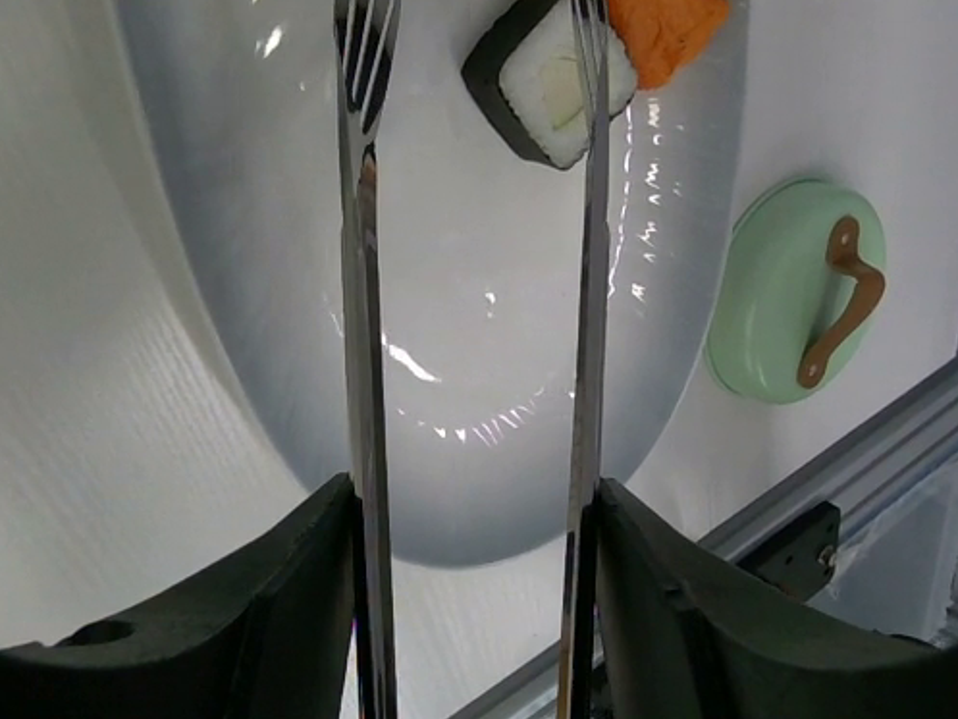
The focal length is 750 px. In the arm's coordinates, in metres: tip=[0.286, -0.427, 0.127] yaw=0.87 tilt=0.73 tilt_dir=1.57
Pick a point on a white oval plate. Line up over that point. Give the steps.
White oval plate: pixel (226, 10)
Where the gripper would land: (294, 349)
Gap right in the picture ≈ -0.009 m
Gap up in the picture ≈ 0.090 m
Picture right, in the arm's axes = (cos(yaw), sin(yaw)) = (cos(0.87), sin(0.87)) = (0.645, 0.764)
Picture up, in the arm's axes = (-sin(yaw), cos(yaw)) = (-0.764, 0.645)
Move = gap right × picture right + gap up × picture up = -0.009 × (0.645, 0.764) + 0.090 × (-0.764, 0.645) = (-0.075, 0.051) m
Goal = tip + move = (0.286, -0.427) + (-0.075, 0.051) = (0.211, -0.376) m
Distance to move = √((-0.075)² + 0.051²) = 0.091 m
Lined up before the move (within 0.02 m)? 0.091 ≥ 0.02, so no
